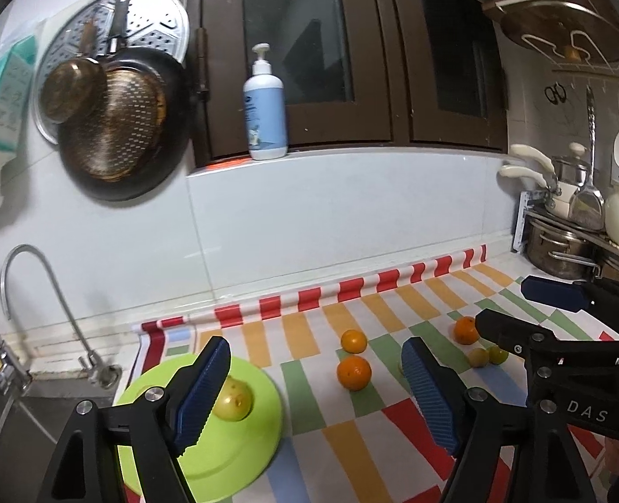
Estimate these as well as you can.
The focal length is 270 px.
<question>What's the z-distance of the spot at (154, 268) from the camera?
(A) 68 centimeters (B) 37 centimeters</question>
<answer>B</answer>
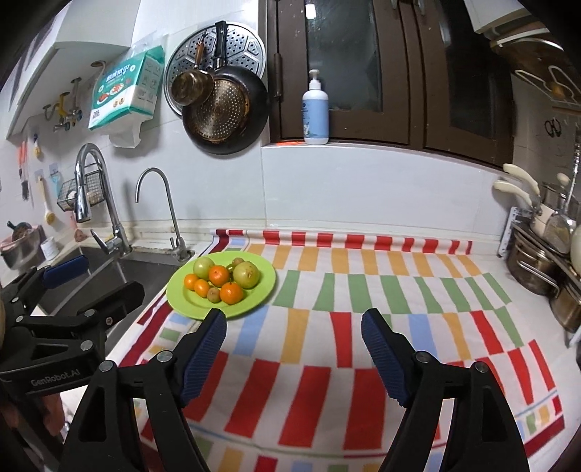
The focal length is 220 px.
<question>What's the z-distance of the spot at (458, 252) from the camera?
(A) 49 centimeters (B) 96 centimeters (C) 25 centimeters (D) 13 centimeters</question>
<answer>A</answer>
